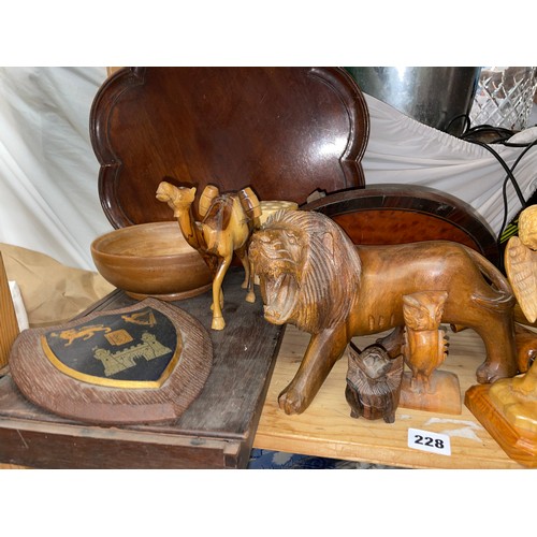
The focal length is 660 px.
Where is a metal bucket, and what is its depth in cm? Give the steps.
Location: (423, 92)
Opposite edges: (347, 70), (472, 103)
Apparent span = sqrt((472 - 347)^2 + (103 - 70)^2) = 129 px
True span ≈ 22.1 cm
Distance from the camera = focal length * true span / apparent span = 660 * 22.1 / 129 = 113.1 cm
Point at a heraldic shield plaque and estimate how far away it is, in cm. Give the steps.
Location: (115, 365)
Opposite edges: (12, 374), (212, 357)
Apparent span = sqrt((212 - 12)^2 + (374 - 357)^2) = 201 px
True span ≈ 22.8 cm
Distance from the camera = focal length * true span / apparent span = 660 * 22.8 / 201 = 74.9 cm
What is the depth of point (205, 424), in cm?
70.6
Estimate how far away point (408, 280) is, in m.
0.759
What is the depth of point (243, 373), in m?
0.785
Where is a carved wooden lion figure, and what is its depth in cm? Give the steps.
Location: (372, 292)
Opposite edges: (260, 279), (511, 311)
Apparent span = sqrt((511 - 260)^2 + (311 - 279)^2) = 253 px
True span ≈ 28.9 cm
Distance from the camera = focal length * true span / apparent span = 660 * 28.9 / 253 = 75.4 cm
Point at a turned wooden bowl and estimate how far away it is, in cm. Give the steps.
Location: (151, 262)
Opposite edges: (91, 246), (211, 277)
Apparent span = sqrt((211 - 91)^2 + (277 - 246)^2) = 124 px
True span ≈ 17.3 cm
Distance from the camera = focal length * true span / apparent span = 660 * 17.3 / 124 = 92.1 cm
